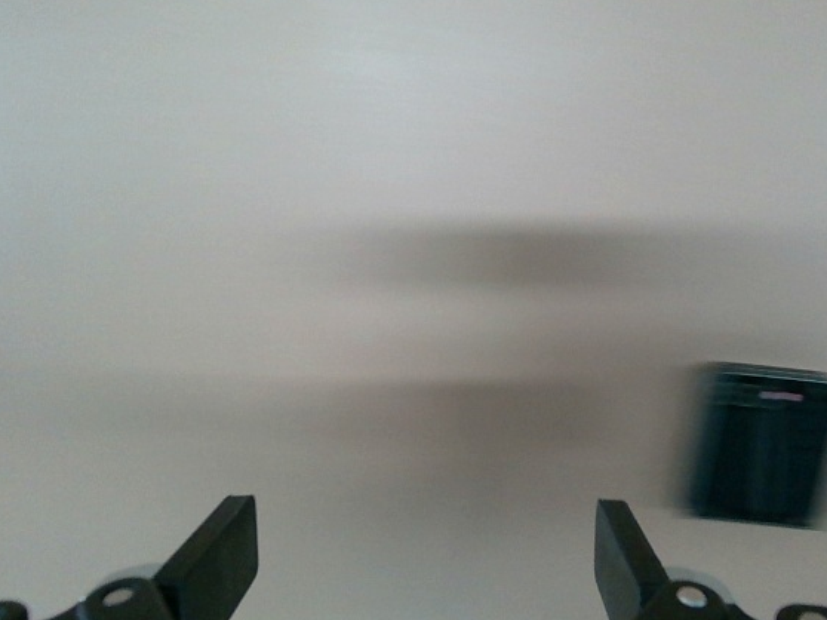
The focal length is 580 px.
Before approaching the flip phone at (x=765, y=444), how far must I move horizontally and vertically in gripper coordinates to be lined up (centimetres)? right by 16.2; down by 2.4
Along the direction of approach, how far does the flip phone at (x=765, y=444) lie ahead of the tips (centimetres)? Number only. 12.2
